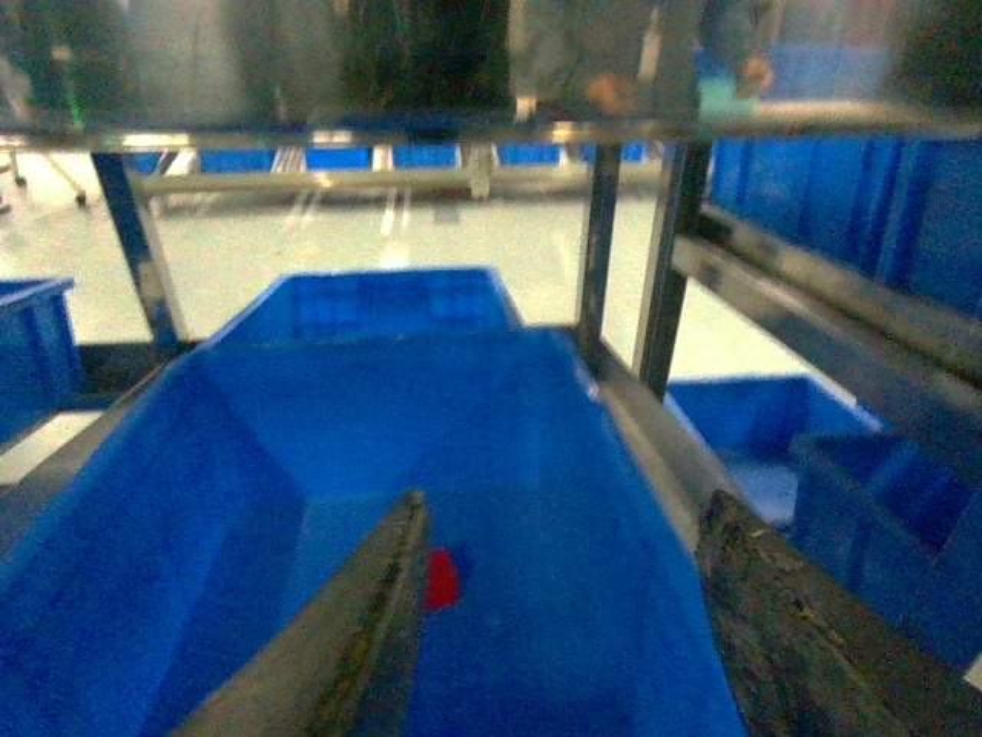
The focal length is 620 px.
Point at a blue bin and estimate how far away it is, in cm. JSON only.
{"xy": [42, 376], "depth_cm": 88.7}
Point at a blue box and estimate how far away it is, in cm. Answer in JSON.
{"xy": [427, 300], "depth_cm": 97.1}
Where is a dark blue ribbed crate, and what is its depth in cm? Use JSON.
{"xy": [881, 507], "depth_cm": 60.1}
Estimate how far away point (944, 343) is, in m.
0.469
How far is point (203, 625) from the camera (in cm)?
45.9
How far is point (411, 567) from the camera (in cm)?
8.1
